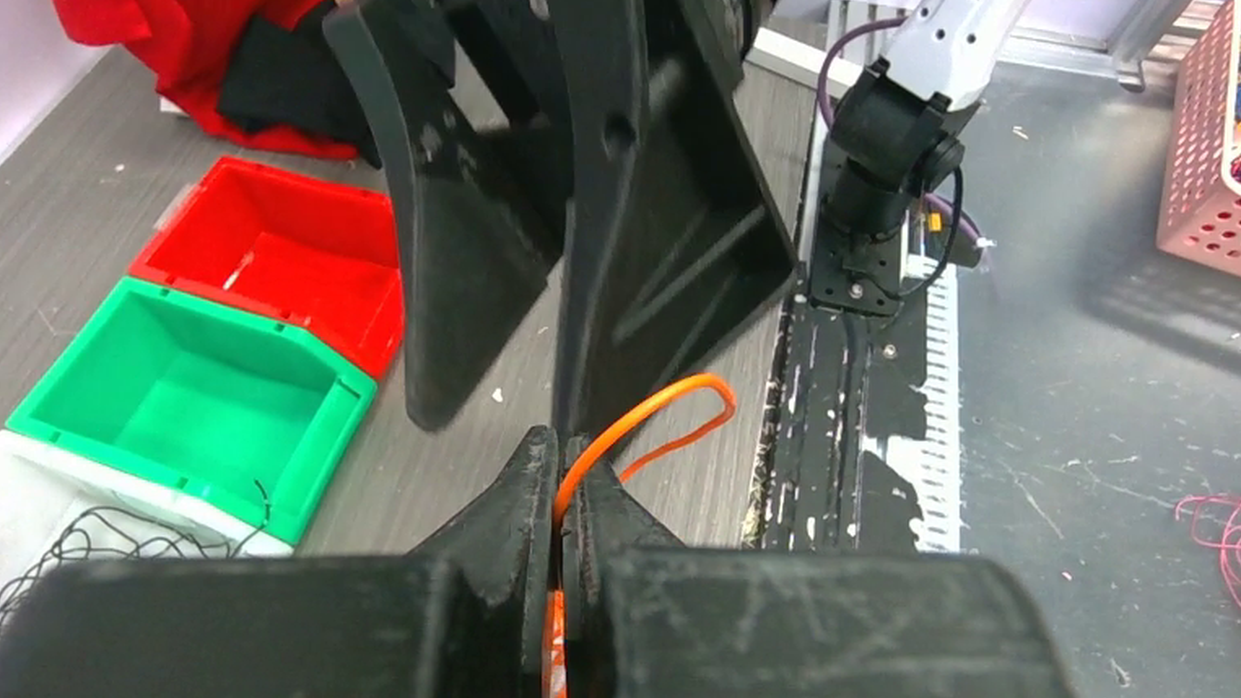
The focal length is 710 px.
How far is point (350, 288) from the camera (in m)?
0.56
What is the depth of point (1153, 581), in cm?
45.1
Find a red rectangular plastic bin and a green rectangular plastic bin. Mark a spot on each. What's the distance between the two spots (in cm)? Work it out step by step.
Red rectangular plastic bin: at (277, 246), depth ~ 58.5 cm
Green rectangular plastic bin: at (195, 394), depth ~ 51.7 cm
Gap across the image ~ 12.4 cm
Depth gap = 58.5 - 51.7 = 6.8 cm
Total distance = sqrt(gap across the image**2 + depth gap**2) = sqrt(12.4**2 + 6.8**2) = 14.1 cm
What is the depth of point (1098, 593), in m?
0.45
